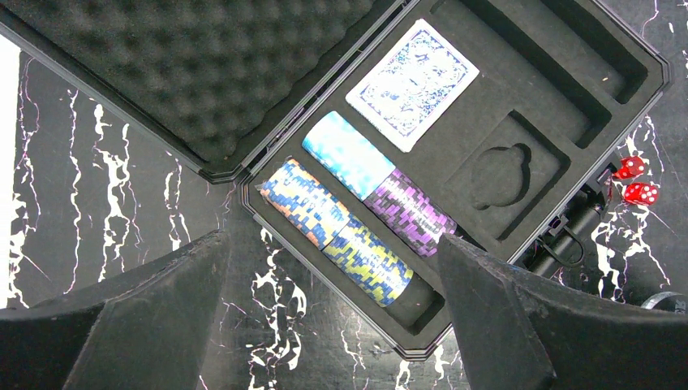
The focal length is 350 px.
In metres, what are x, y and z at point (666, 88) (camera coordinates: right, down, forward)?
(0.272, -0.091, 0.286)

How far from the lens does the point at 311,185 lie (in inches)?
10.79

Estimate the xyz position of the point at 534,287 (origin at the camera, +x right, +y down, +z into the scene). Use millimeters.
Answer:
(49, 22, 87)

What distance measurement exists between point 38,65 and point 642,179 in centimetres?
60.2

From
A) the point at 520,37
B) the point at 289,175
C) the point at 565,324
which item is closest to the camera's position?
the point at 565,324

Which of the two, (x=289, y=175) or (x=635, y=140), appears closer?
(x=289, y=175)

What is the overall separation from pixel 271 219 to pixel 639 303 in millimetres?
361

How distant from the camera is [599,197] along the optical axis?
30.6cm

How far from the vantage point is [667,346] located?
4.8 centimetres

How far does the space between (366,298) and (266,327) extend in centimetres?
11.1

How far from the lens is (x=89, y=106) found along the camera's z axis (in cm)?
33.6

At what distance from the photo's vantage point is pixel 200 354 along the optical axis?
0.121 metres

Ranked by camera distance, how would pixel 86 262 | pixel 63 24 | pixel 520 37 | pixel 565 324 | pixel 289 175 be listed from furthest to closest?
pixel 86 262 → pixel 520 37 → pixel 289 175 → pixel 63 24 → pixel 565 324

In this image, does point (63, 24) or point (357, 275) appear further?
point (357, 275)

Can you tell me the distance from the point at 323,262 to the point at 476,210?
0.136 metres

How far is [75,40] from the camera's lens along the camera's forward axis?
0.659ft

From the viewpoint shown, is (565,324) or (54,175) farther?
(54,175)

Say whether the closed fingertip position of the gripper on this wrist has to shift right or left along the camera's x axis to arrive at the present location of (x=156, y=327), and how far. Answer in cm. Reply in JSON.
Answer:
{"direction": "left", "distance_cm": 4.5}

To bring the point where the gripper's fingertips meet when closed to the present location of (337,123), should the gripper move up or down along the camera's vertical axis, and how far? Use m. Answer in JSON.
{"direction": "up", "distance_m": 0.076}

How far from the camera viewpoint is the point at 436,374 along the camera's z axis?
0.332 meters

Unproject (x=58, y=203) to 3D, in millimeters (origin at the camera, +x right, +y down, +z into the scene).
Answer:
(-269, 5, 333)

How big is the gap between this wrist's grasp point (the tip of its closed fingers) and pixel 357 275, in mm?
129

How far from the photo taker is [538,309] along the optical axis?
7.6cm

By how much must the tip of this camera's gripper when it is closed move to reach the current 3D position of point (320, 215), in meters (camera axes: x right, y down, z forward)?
(-0.010, -0.005, 0.119)

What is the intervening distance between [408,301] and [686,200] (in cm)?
29.7

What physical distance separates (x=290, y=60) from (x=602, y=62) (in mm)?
280

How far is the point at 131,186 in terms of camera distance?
13.15 inches
